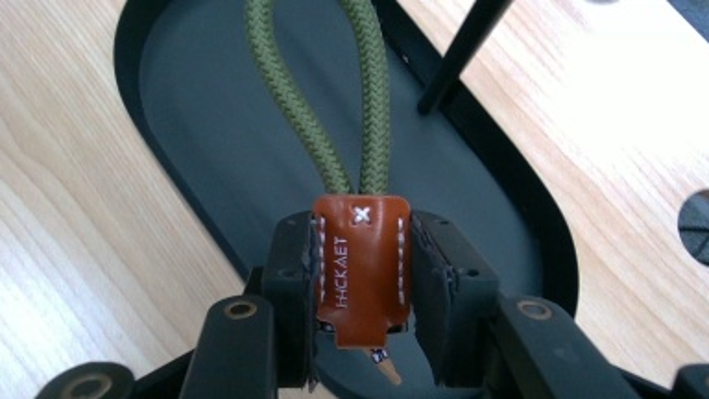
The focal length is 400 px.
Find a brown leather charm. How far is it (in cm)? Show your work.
Position in the image: (362, 222)
Endpoints: (361, 196), (361, 346)
Apparent size = 346 - 196 = 150 px
Real size ≈ 3.5 cm
Distance = focal length · real size / apparent size = 400 · 3.5 / 150 = 9.3 cm
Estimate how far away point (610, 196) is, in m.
0.24
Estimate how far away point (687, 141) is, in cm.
24.5
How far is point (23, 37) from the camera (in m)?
0.24
